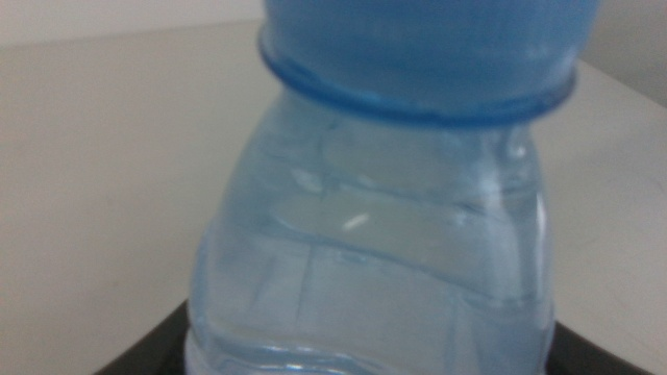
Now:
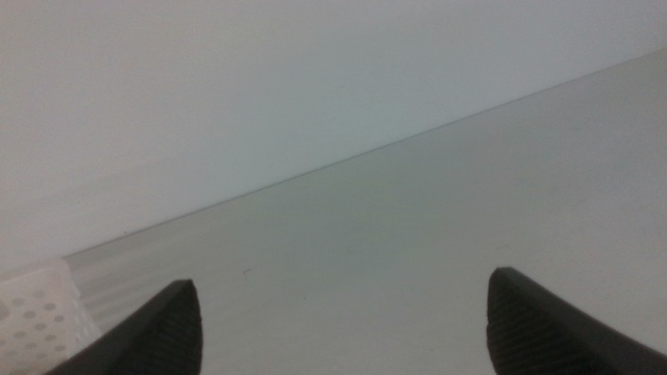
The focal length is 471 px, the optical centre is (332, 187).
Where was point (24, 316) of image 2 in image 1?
out of view
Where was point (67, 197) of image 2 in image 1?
out of view
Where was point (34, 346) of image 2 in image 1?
out of view
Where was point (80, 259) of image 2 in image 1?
out of view
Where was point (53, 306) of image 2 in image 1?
out of view
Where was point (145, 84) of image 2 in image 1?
out of view
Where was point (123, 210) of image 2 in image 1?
out of view
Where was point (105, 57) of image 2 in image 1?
out of view
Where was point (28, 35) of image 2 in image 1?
out of view
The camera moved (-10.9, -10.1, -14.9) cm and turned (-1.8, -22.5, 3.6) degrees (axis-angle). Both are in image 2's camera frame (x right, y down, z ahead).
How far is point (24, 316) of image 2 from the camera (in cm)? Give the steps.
Match in image 1: out of view, so can't triangulate
Depth: about 36.5 cm
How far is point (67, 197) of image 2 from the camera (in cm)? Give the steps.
Match in image 1: out of view, so can't triangulate
Depth: about 52.1 cm
